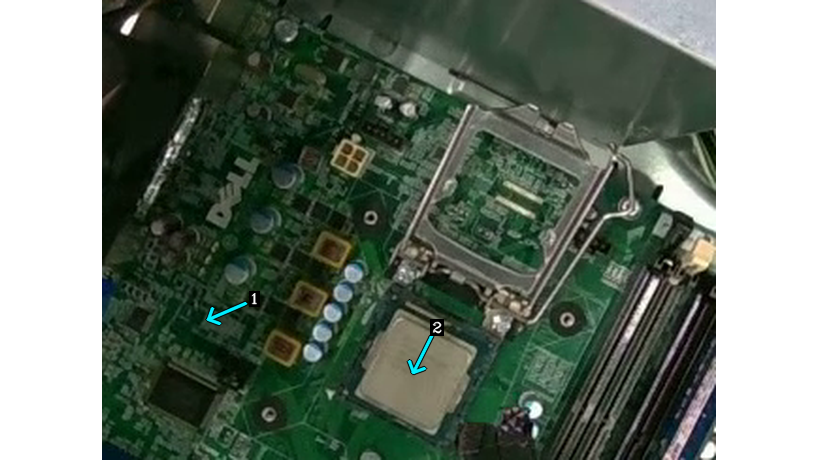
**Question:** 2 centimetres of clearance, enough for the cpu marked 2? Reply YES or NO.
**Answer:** NO

